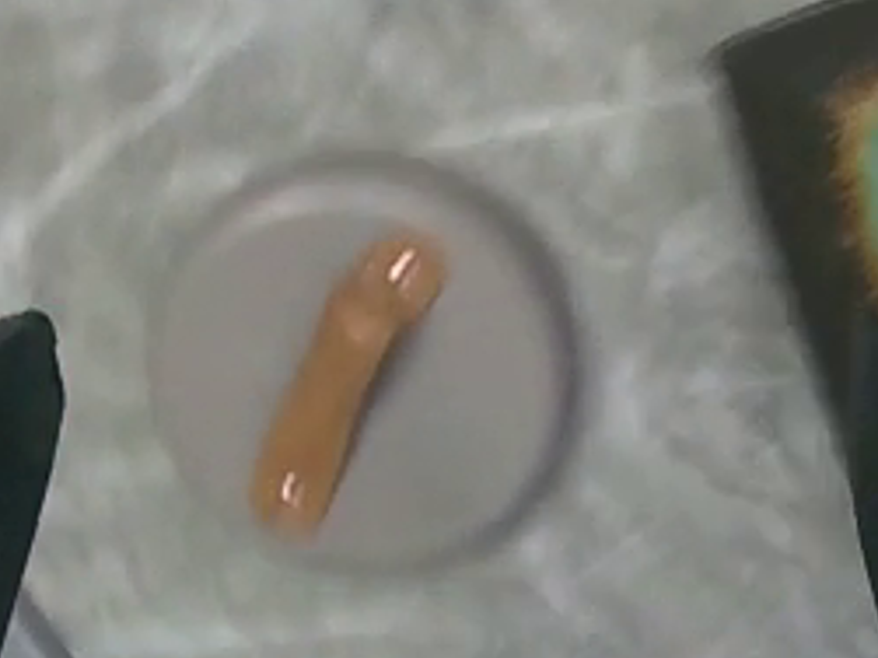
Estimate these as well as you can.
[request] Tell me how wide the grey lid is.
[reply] 4.2 inches
